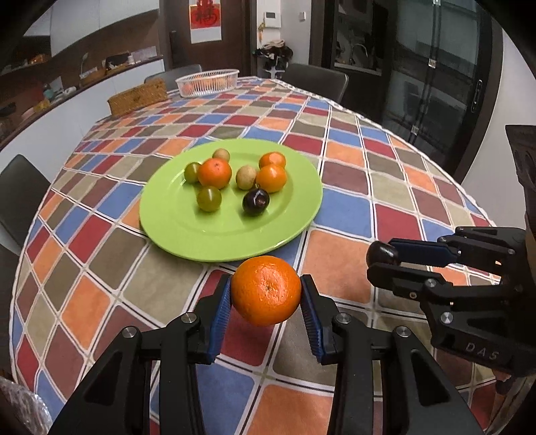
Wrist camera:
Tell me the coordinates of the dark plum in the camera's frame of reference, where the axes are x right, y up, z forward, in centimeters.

(-1.0, 2.6, 20.6)

